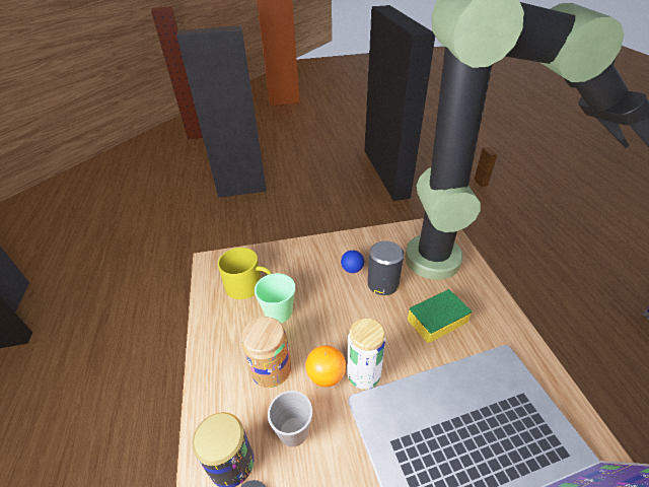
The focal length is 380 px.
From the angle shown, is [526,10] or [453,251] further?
[453,251]

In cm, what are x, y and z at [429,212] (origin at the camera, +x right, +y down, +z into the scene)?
(21.8, -6.4, 79.9)

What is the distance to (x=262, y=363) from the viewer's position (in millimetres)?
663

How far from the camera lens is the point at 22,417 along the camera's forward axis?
58.18 inches

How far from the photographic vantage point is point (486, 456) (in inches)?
24.28

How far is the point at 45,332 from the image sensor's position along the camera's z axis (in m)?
1.77

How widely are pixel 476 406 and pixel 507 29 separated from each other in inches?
24.08

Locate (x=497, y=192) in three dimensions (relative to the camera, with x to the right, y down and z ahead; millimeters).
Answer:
(1124, -333, 2501)

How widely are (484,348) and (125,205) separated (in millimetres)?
2404

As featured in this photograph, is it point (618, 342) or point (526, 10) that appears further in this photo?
point (618, 342)

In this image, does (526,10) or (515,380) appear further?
(515,380)

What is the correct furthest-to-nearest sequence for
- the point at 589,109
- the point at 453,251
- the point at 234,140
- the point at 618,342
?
the point at 234,140 → the point at 618,342 → the point at 453,251 → the point at 589,109

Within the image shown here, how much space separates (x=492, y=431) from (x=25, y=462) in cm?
158.2

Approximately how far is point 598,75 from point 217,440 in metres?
0.88

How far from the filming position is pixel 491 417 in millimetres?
662

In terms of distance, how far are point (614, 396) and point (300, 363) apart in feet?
4.63

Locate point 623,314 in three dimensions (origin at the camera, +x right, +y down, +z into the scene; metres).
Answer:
(1.370, 0.323, 1.765)

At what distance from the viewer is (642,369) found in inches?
61.39

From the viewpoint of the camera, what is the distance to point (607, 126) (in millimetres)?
811

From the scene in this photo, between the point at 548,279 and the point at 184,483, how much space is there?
1.90m

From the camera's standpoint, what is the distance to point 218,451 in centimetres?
54.0

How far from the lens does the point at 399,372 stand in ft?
2.43

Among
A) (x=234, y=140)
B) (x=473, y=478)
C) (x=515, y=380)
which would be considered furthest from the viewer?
(x=234, y=140)
